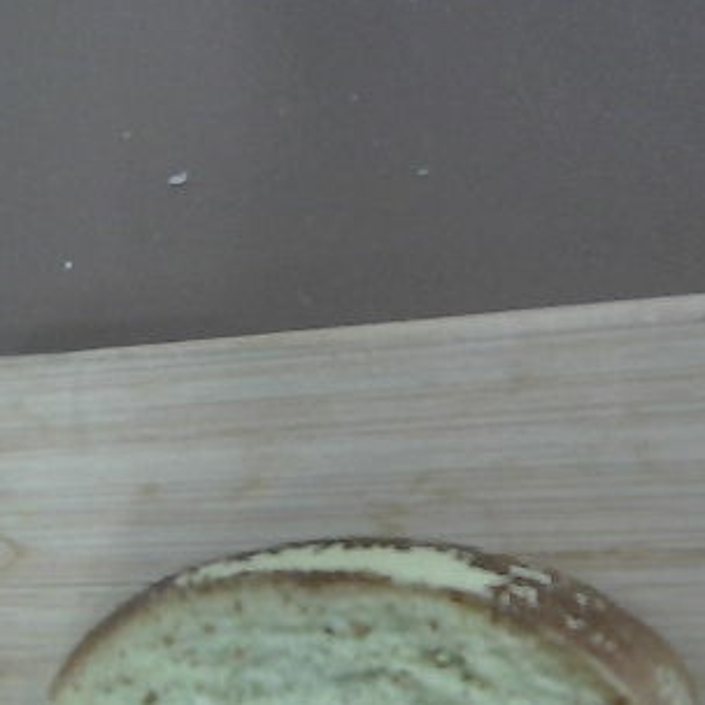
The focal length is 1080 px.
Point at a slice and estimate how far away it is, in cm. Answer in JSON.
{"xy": [343, 694], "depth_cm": 15.1}
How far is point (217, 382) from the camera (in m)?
0.183
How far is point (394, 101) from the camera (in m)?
0.200
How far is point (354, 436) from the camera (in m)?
0.176
